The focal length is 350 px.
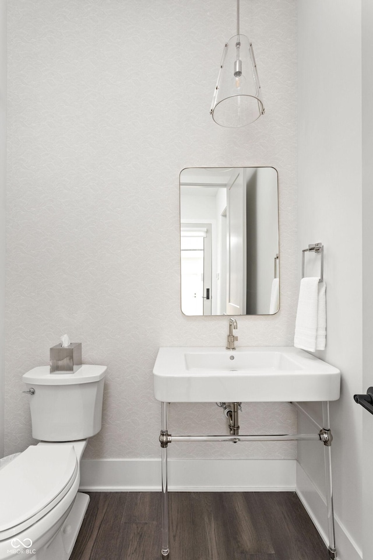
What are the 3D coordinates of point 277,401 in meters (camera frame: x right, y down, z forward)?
(0.35, 0.47, 1.34)

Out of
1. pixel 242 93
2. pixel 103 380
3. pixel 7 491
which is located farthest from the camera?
pixel 103 380

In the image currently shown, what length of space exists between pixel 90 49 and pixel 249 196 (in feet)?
3.84

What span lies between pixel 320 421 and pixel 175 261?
3.45 ft

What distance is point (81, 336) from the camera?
6.20 ft

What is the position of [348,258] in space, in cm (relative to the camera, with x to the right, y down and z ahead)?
(61, -8, 131)

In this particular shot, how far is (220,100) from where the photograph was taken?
151cm

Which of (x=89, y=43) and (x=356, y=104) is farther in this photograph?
(x=89, y=43)

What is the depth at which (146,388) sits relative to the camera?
189 cm

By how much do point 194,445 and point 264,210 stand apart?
1.32 m

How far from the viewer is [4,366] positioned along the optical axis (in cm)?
188

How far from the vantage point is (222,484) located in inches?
73.2

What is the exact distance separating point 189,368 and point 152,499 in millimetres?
715

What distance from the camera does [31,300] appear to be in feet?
6.18

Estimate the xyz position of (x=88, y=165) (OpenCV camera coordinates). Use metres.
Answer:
(-0.53, -0.62, 1.88)

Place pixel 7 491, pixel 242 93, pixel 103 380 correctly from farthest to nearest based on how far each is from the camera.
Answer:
pixel 103 380 > pixel 242 93 > pixel 7 491

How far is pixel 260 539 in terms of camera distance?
1.49m

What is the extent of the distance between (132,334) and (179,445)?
0.65 m

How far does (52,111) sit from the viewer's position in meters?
1.88

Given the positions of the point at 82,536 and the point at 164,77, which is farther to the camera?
the point at 164,77

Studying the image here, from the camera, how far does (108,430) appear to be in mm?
1885

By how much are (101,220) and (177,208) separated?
416mm

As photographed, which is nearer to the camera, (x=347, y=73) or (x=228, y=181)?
(x=347, y=73)
